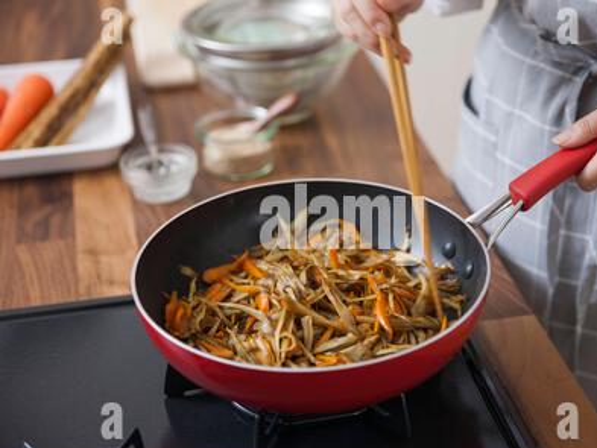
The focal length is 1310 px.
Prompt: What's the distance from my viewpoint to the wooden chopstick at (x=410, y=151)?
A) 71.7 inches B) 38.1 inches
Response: B

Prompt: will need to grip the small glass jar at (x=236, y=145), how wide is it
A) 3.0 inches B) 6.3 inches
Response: A

